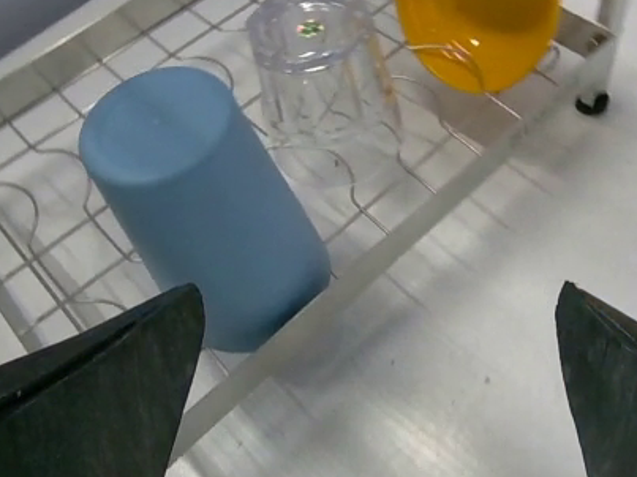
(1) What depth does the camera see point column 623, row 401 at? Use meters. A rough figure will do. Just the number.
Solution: 0.10
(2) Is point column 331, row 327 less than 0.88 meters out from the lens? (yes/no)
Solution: Yes.
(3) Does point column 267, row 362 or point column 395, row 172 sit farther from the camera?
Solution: point column 395, row 172
